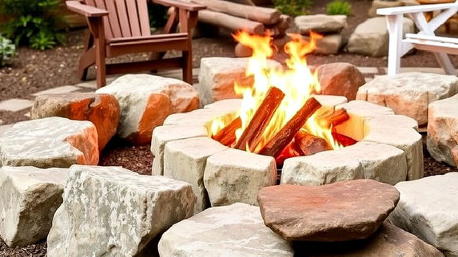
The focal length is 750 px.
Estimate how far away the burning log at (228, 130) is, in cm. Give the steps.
Endpoints: (213, 139), (240, 117)
True size ≈ 15.5 cm
Size in the image = √((240 - 213)² + (139 - 117)²) = 35 px
Distance from the camera = focal length × true size / size in the image = 750 × 15.5 / 35 = 332.1 cm
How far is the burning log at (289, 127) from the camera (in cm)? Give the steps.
Endpoints: (318, 100), (267, 155)
True size ≈ 31.9 cm
Size in the image = √((318 - 267)² + (155 - 100)²) = 75 px
Distance from the camera = focal length × true size / size in the image = 750 × 31.9 / 75 = 319.0 cm
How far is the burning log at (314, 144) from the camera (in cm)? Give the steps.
Endpoints: (295, 144), (328, 144)
True size ≈ 14.5 cm
Size in the image = 328 - 295 = 33 px
Distance from the camera = focal length × true size / size in the image = 750 × 14.5 / 33 = 329.5 cm
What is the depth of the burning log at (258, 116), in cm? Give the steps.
Endpoints: (279, 88), (241, 149)
True size ≈ 30.5 cm
Size in the image = √((279 - 241)² + (149 - 88)²) = 72 px
Distance from the camera = focal length × true size / size in the image = 750 × 30.5 / 72 = 317.7 cm
